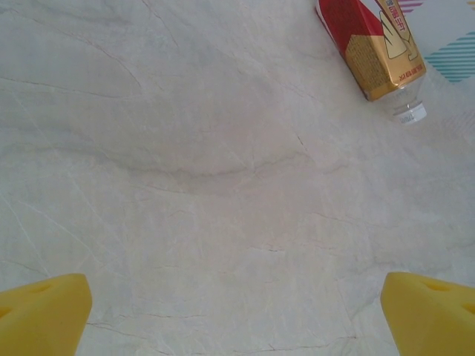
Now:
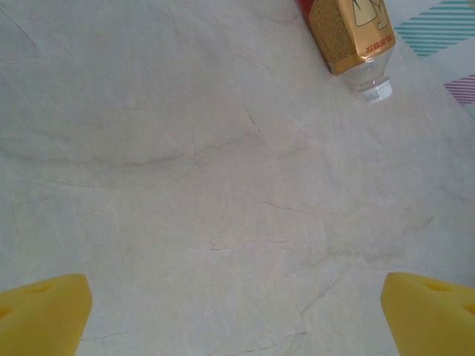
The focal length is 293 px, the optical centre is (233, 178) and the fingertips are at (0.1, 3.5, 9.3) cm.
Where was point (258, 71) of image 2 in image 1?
[304, 100]
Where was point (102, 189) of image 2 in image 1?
[185, 194]
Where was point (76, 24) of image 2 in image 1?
[167, 69]
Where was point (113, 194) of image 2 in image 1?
[192, 199]
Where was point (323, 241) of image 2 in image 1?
[368, 251]
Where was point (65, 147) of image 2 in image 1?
[159, 160]
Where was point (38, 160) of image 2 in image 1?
[140, 170]
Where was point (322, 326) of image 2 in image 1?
[372, 332]
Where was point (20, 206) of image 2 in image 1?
[127, 205]
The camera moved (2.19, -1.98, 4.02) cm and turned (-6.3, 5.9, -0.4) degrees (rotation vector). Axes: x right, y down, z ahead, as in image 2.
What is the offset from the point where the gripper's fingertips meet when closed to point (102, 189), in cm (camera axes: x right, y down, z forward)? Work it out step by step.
In image 1: (185, 194)
Lens distortion: small
With the camera's turn undone = (185, 194) rotated by (6.3, -5.9, 0.4) degrees = (153, 161)
Shift in x = 153 − 102 = 51 px
Pixels from centre = 153 − 233 = -80 px
Depth = (focal length × move right − pixels from centre × move ahead) / shift = (293 × 2.19 − (-80) × 4.02) / 51 = (641.67 − (-321.6)) / 51 = 963.27 / 51 = 18.9 cm
Right of the camera = (x − centre x) × depth / focal length = (102 − 233) × 18.9 / 293 = -8.5 cm
Down from the camera = (y − centre y) × depth / focal length = (189 − 178) × 18.9 / 293 = 0.7 cm
Offset = (right, down, depth) − fingertips = (-8.5, 0.7, 18.9) − (0.1, 3.5, 9.3) = (-8.6, -2.8, 9.6) cm
Would the fingertips close on that exact spot? no
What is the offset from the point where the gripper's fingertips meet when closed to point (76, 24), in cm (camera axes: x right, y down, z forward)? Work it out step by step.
In image 1: (167, 69)
Lens distortion: small
With the camera's turn undone = (167, 69) rotated by (6.3, -5.9, 0.4) degrees = (131, 26)
Shift in x = 131 − 76 = 55 px
Pixels from centre = 131 − 233 = -102 px
Depth = (focal length × move right − pixels from centre × move ahead) / shift = (293 × 2.19 − (-102) × 4.02) / 55 = (641.67 − (-410.04)) / 55 = 1051.71 / 55 = 19.1 cm
Right of the camera ≈ -10.4 cm
Down from the camera ≈ -10.2 cm
Offset = (right, down, depth) − fingertips = (-10.4, -10.2, 19.1) − (0.1, 3.5, 9.3) = (-10.5, -13.7, 9.8) cm
Would the fingertips close on that exact spot? no
